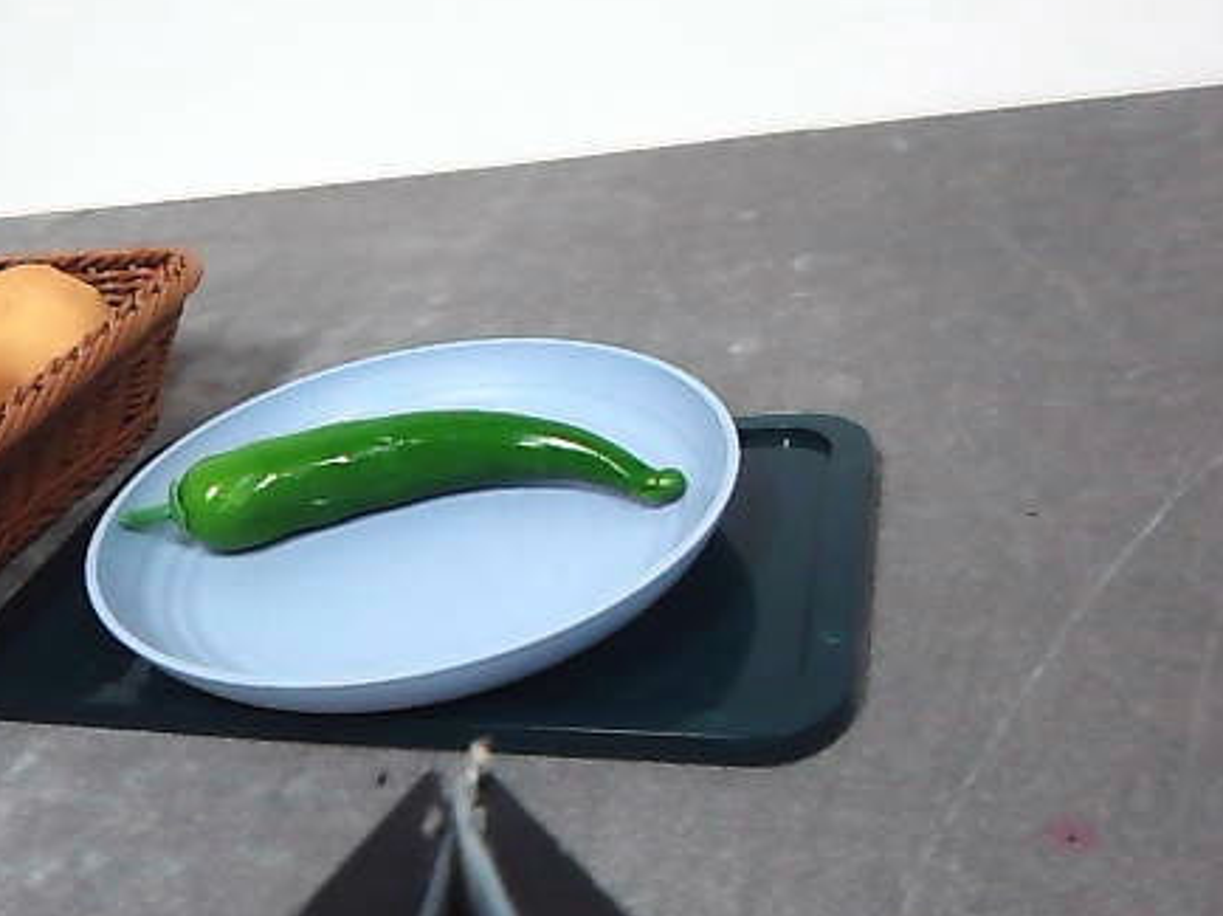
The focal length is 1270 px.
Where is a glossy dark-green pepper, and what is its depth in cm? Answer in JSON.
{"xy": [410, 472], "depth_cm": 41.3}
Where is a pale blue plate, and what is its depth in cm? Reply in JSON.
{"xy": [381, 627], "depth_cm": 37.1}
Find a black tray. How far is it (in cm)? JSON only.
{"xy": [787, 621], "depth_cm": 34.2}
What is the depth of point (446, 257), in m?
0.65
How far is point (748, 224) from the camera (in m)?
0.61
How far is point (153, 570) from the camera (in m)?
0.40
